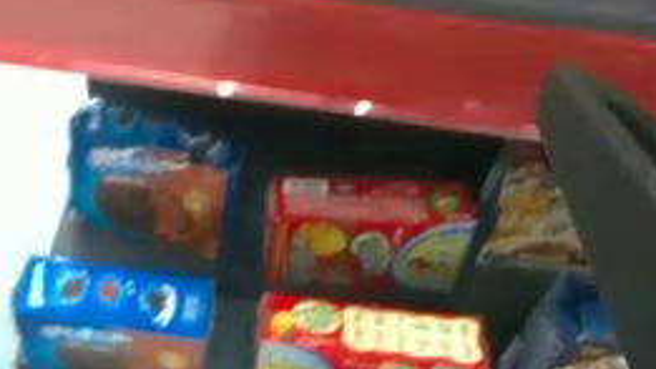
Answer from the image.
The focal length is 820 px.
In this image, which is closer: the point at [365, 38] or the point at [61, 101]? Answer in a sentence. Checking the point at [365, 38] against the point at [61, 101], the one with less depth is the point at [365, 38].
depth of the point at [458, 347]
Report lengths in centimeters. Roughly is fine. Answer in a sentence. Relative to the camera, the point at [458, 347] sits at a depth of 59 cm.
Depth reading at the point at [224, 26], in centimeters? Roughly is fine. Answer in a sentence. The camera sees the point at [224, 26] at a depth of 30 cm.
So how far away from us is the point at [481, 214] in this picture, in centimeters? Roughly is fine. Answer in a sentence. Relative to the camera, the point at [481, 214] sits at a depth of 71 cm.
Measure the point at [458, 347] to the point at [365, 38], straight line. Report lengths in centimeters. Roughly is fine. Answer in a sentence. The point at [458, 347] and the point at [365, 38] are 34 cm apart.
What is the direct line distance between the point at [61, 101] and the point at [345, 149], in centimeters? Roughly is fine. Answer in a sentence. The vector from the point at [61, 101] to the point at [345, 149] has a length of 97 cm.
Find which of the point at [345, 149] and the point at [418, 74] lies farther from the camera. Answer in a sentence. In this photo, of the point at [345, 149] and the point at [418, 74], the more distant one is the point at [345, 149].
